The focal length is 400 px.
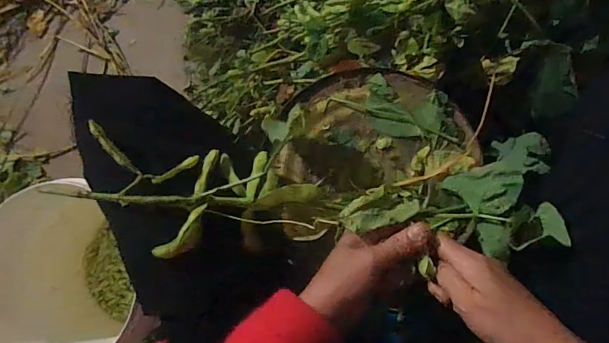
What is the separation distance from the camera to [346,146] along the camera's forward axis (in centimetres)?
50.5

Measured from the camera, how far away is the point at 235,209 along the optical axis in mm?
361

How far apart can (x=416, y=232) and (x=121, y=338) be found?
42.3 centimetres

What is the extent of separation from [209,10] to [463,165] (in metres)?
0.56

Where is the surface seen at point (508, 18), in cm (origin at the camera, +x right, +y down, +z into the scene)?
(25.6, -19.3, 50.3)

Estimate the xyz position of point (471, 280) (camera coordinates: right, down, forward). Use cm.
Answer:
(12.9, 8.4, 31.0)

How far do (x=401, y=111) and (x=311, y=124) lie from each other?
4.39 inches

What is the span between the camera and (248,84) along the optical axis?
2.434 ft

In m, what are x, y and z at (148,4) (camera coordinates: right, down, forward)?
(-0.353, -0.379, 0.907)

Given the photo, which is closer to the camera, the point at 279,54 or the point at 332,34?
the point at 332,34

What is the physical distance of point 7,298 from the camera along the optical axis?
58.8cm

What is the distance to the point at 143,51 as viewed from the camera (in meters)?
0.90

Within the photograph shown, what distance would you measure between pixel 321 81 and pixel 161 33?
55.2 cm

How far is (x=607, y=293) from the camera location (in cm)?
72.4

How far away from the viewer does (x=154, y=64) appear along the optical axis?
890 millimetres

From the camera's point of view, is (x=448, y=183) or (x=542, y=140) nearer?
(x=448, y=183)

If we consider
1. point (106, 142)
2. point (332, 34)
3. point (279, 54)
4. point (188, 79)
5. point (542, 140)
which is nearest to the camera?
point (106, 142)

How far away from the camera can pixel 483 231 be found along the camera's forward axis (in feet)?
1.17

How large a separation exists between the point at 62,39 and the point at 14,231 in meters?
0.54

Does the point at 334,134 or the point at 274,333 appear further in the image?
the point at 334,134

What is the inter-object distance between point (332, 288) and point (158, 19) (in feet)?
2.62

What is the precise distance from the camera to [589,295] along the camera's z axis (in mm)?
748

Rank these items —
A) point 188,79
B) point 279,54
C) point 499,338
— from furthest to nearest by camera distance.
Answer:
1. point 188,79
2. point 279,54
3. point 499,338
